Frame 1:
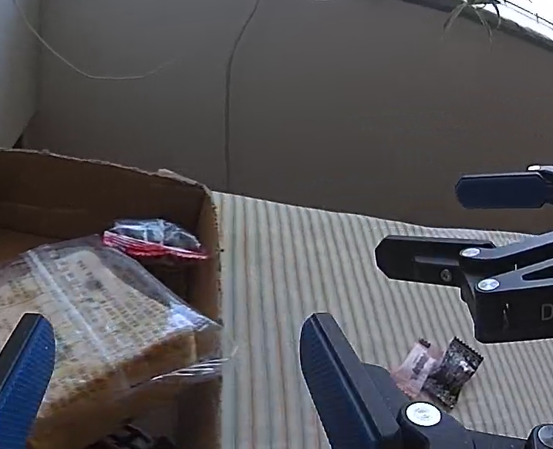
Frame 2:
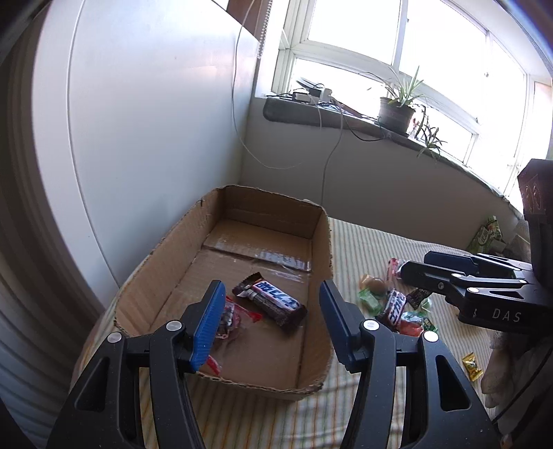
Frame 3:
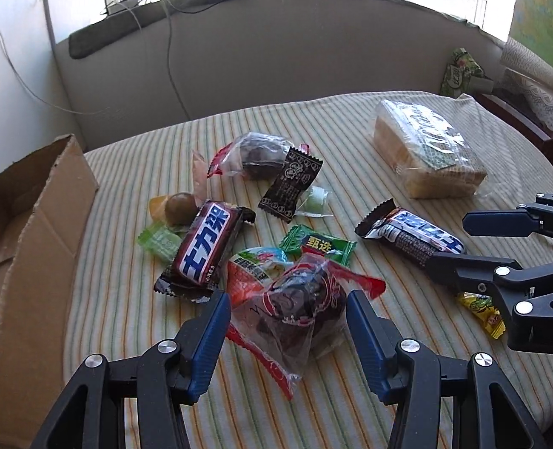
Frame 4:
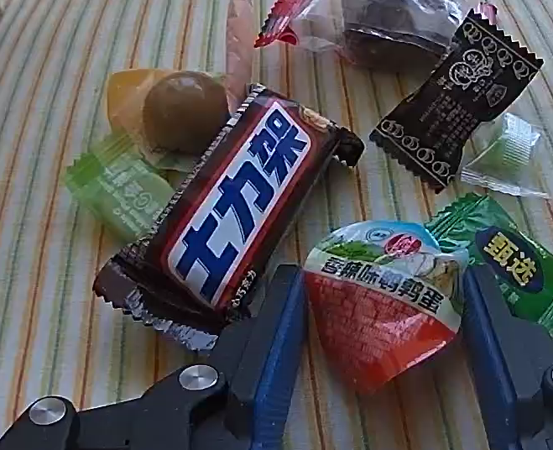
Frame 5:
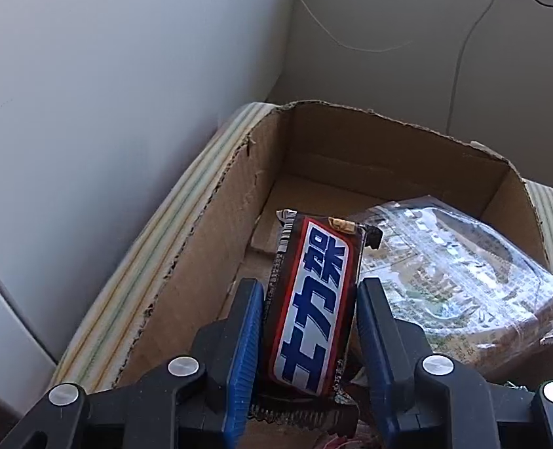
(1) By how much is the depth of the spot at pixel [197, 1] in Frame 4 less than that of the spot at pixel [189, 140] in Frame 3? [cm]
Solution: 6.9 centimetres
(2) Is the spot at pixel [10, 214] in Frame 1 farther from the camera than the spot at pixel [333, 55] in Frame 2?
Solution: no
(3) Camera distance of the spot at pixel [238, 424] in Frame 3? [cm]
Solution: 9.6 centimetres
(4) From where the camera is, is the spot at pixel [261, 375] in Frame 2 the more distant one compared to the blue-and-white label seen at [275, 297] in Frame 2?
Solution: no
